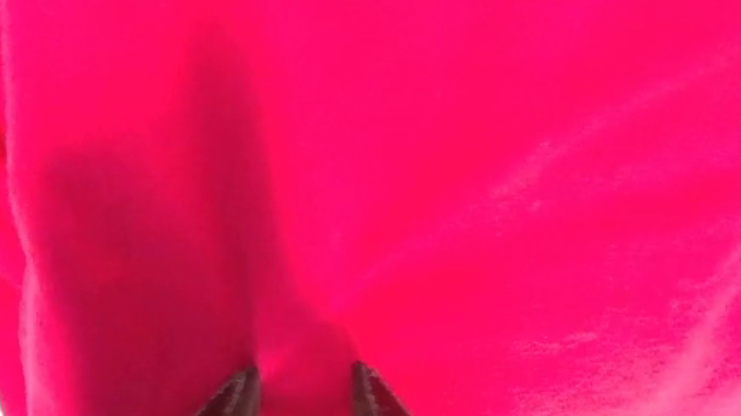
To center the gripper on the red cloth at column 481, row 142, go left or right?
right
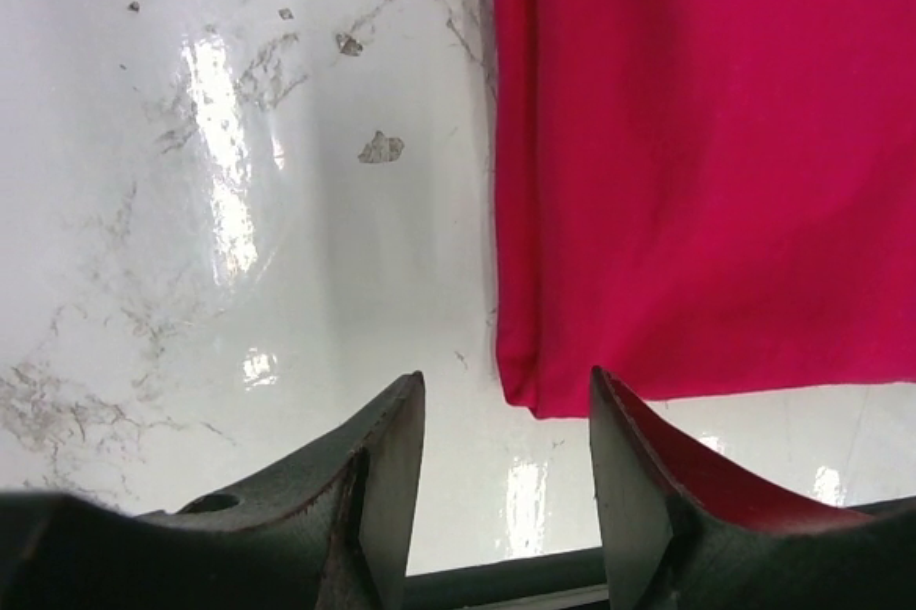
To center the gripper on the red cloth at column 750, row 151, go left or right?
right
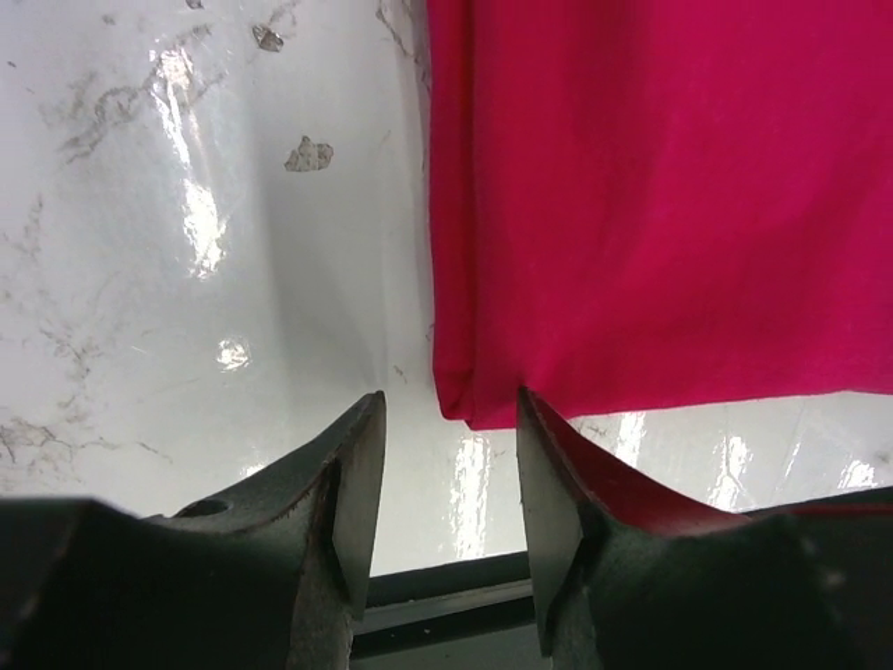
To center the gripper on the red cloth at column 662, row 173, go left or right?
right
